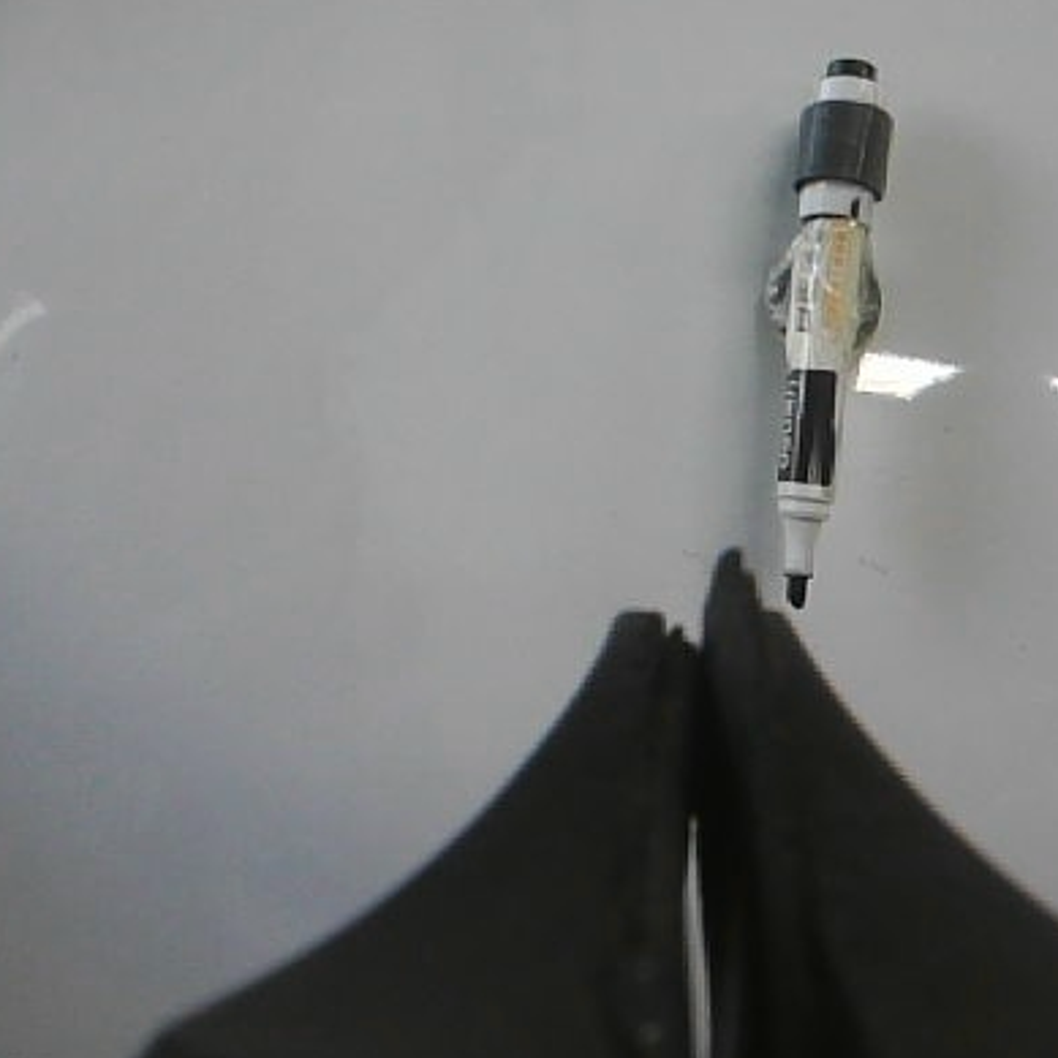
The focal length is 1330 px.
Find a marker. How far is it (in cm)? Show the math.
Pixel: (822, 297)
Edge pixels: (804, 602), (839, 60)
Size in pixels = √((839 − 804)² + (602 − 60)²) = 543 px
True size ≈ 14.1 cm
Distance = focal length × true size / size in pixels = 1330 × 14.1 / 543 = 34.5 cm
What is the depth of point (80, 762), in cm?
36.9
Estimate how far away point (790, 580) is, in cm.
34.2
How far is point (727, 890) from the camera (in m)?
0.097
